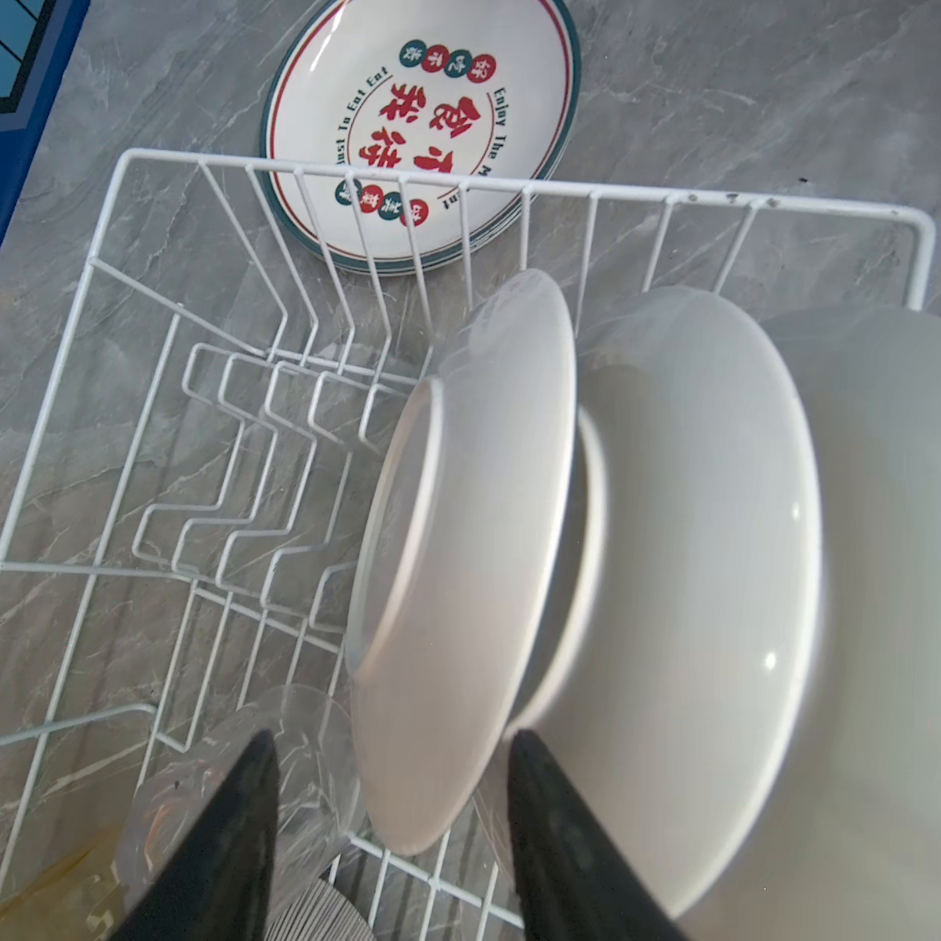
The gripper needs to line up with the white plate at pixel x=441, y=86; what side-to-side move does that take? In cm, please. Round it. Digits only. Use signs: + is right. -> 3
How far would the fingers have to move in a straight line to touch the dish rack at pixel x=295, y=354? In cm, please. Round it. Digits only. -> 29
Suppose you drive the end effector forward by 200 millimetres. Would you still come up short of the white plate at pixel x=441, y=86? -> Yes.
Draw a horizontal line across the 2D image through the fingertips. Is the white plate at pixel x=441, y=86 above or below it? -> Above.
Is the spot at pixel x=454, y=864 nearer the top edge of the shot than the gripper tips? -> No.
